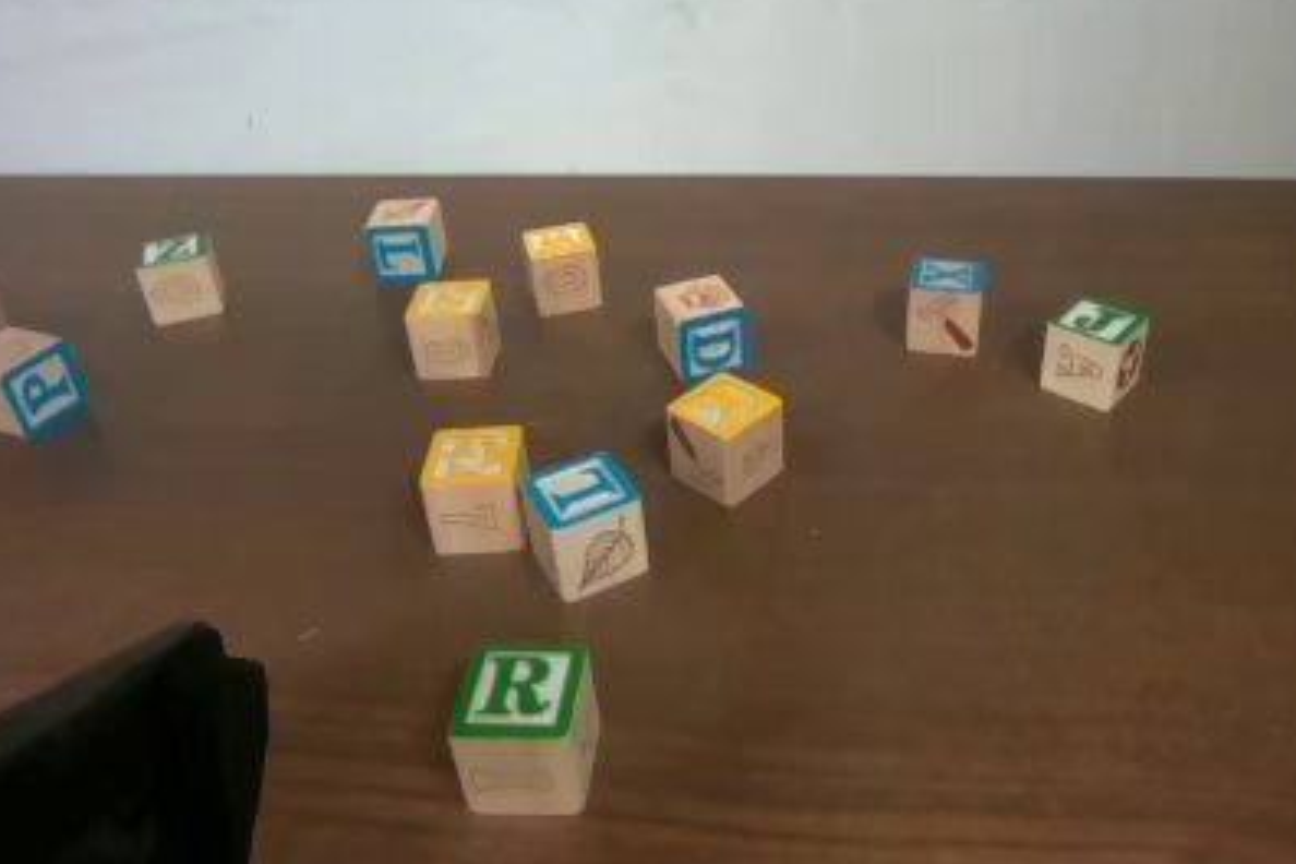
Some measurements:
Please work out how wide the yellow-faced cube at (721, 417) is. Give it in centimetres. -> 4.1 cm
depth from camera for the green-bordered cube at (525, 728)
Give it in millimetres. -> 259 mm
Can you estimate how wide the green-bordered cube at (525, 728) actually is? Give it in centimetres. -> 3.6 cm
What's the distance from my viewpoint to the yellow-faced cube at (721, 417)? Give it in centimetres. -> 37.0 cm
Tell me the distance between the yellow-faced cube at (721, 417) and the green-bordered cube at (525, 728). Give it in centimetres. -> 13.5 cm
